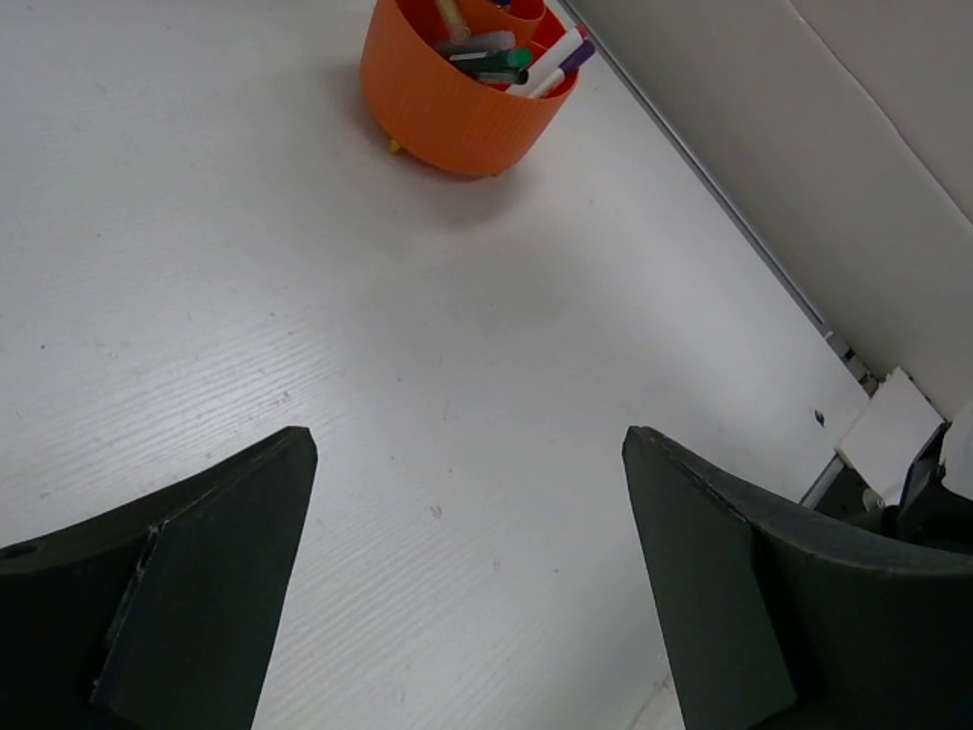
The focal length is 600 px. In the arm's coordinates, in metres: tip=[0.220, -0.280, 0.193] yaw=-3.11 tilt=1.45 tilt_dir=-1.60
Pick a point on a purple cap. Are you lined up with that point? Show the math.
Purple cap: at (586, 49)
Where the gripper would land if it went straight down: (318, 583)
Offset right in the picture ≈ 0.117 m
Offset up in the picture ≈ 0.364 m
Picture right, in the arm's axes = (cos(yaw), sin(yaw)) = (cos(-3.11), sin(-3.11)) = (-1.000, -0.032)
Picture up, in the arm's axes = (-sin(yaw), cos(yaw)) = (0.032, -1.000)
Move = offset right * picture right + offset up * picture up = 0.117 * (-1.000, -0.032) + 0.364 * (0.032, -1.000) = (-0.105, -0.368) m
Goal = tip + move = (0.220, -0.280) + (-0.105, -0.368) = (0.115, -0.648) m
Distance to move = sqrt((-0.105)^2 + (-0.368)^2) = 0.383 m
Lined up (within 0.02 m)? 0.383 >= 0.02, so no
